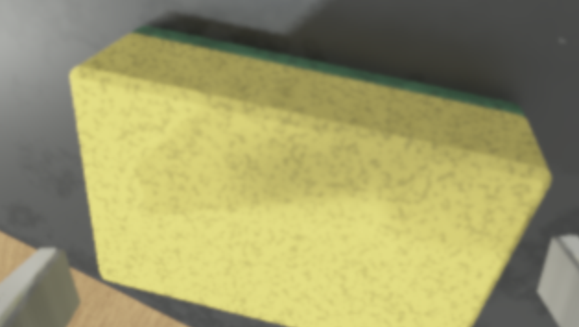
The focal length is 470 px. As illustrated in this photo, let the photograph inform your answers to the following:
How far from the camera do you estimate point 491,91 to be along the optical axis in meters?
0.123

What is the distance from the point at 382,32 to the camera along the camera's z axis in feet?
0.398

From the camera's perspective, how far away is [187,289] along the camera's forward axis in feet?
0.461

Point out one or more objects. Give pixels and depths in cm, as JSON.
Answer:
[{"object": "sponge", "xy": [303, 189], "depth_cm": 11.1}]

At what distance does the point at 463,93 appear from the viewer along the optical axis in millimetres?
124

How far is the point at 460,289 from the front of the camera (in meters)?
0.118

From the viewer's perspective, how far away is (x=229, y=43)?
13.1 cm

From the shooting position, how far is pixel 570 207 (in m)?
0.137
